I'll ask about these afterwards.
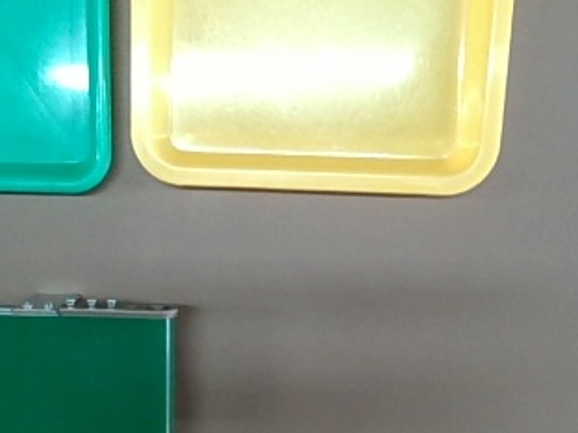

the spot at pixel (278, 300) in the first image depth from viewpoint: 561 mm.
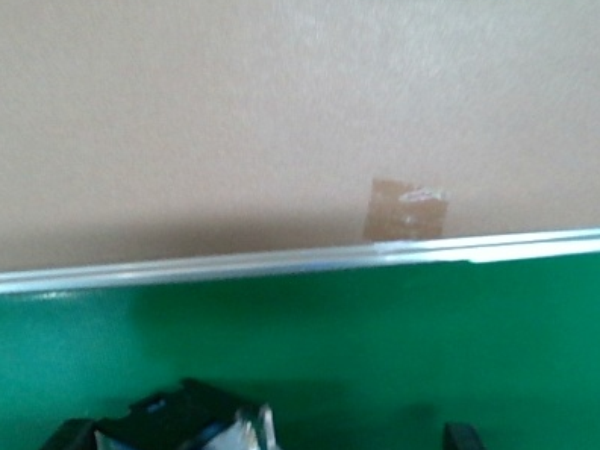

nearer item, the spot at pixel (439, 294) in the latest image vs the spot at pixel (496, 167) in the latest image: The spot at pixel (439, 294) in the latest image.
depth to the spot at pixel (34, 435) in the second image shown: 162 mm.
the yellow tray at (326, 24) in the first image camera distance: 548 mm.
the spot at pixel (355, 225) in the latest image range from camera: 221 mm.
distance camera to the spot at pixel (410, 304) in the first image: 562 mm.
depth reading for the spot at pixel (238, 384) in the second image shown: 157 mm.
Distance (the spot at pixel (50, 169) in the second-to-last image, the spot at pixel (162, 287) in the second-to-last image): 123 mm.
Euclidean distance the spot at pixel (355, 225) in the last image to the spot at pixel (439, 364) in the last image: 79 mm.
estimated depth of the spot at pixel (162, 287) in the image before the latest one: 559 mm.
